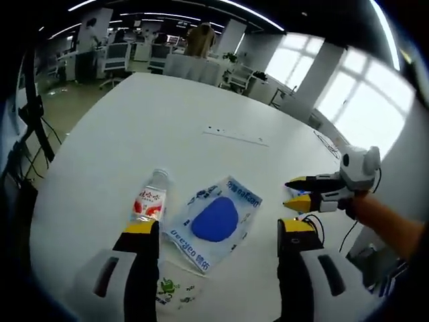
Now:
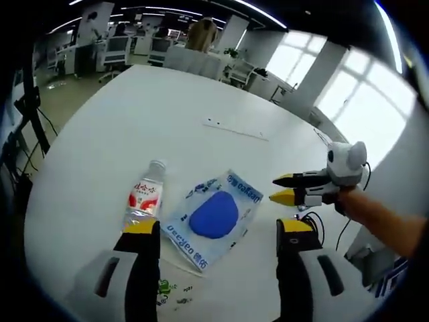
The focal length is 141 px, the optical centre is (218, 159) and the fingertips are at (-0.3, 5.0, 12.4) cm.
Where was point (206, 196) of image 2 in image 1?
[207, 201]
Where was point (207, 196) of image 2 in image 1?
[208, 201]
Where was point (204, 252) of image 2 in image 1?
[205, 254]
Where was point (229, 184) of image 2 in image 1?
[229, 189]
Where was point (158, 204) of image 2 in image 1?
[162, 210]
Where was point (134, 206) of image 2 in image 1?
[140, 213]
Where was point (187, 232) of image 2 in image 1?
[190, 236]
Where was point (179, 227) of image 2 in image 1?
[182, 231]
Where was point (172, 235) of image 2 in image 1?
[176, 239]
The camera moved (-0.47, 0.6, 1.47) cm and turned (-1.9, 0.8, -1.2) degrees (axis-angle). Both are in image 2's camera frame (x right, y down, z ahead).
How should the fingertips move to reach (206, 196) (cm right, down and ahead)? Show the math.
Same point in image 1: (207, 201)
Lens distortion: small
Without the rotation = (207, 201) rotated by (1.9, -0.8, 1.2) degrees = (204, 196)
Shift in x = 204 − 206 = -2 px, too small to triangulate
Depth ≈ 27.4 cm
Right of the camera = (x − centre x) × depth ÷ focal length = (206 − 218) × 27.4 ÷ 141 = -2.3 cm
Down from the camera = (y − centre y) × depth ÷ focal length = (196 − 159) × 27.4 ÷ 141 = 7.2 cm
From the fingertips = (right, down, depth) − fingertips = (-2.3, 7.2, 27.4) − (-0.3, 5.0, 12.4) = (-2.0, 2.2, 15.0) cm
Would the fingertips close on that exact spot? no
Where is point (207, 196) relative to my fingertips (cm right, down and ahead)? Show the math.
Same point in image 1: (208, 201)
Lens distortion: small
Without the rotation = (208, 201) rotated by (1.9, -0.8, 1.2) degrees = (205, 196)
Shift in x = 205 − 207 = -2 px, too small to triangulate
Depth ≈ 27.5 cm
Right of the camera = (x − centre x) × depth ÷ focal length = (207 − 218) × 27.5 ÷ 141 = -2.1 cm
Down from the camera = (y − centre y) × depth ÷ focal length = (196 − 159) × 27.5 ÷ 141 = 7.2 cm
From the fingertips = (right, down, depth) − fingertips = (-2.1, 7.2, 27.5) − (-0.3, 5.0, 12.4) = (-1.8, 2.2, 15.1) cm
Would the fingertips close on that exact spot? no
